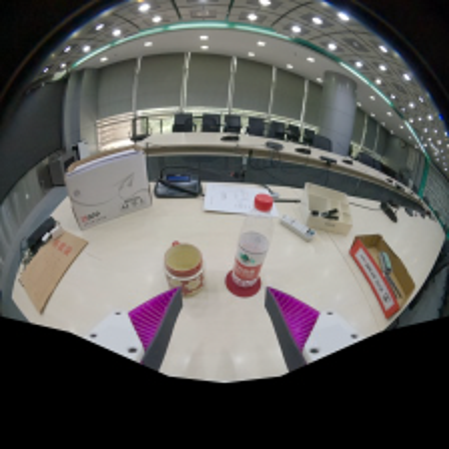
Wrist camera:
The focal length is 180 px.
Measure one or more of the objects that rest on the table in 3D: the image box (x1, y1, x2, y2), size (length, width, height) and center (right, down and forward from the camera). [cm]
ceramic mug: [164, 241, 204, 297]; [8.4, 8.1, 9.4]; [-8.2, 10.8, 36.6] cm

